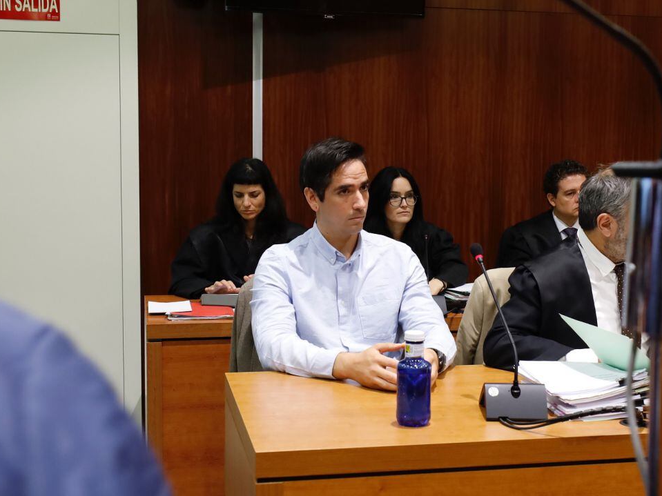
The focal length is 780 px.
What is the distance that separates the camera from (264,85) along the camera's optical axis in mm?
4564

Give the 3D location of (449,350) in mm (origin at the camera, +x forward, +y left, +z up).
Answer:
(2210, -337, -292)

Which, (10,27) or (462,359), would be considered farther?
(10,27)

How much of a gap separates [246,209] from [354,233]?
1.65 m

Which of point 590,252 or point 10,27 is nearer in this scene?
point 590,252

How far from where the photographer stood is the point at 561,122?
4906 mm

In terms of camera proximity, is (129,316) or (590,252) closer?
(590,252)

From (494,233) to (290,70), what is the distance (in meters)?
1.64

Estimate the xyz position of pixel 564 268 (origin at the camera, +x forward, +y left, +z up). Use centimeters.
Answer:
(247, -74, -6)

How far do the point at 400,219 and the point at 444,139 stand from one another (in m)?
0.85

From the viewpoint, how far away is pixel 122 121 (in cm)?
435

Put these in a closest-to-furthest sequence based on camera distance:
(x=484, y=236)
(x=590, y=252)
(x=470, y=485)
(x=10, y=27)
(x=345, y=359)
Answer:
(x=470, y=485) < (x=345, y=359) < (x=590, y=252) < (x=10, y=27) < (x=484, y=236)

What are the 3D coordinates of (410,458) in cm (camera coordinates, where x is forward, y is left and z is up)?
(157, -16, -43)

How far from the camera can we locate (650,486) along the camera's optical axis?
699 mm

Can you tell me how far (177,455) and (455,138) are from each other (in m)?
2.65

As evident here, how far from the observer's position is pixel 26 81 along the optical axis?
4.21 m

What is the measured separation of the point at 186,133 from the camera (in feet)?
14.8

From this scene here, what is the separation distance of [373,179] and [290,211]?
1.75 feet

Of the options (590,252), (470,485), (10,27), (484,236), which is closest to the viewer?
(470,485)

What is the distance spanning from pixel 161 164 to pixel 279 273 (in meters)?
2.31

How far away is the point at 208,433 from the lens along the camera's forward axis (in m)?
3.17

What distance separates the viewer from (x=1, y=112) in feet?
13.9

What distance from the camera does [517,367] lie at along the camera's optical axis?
1.86 m
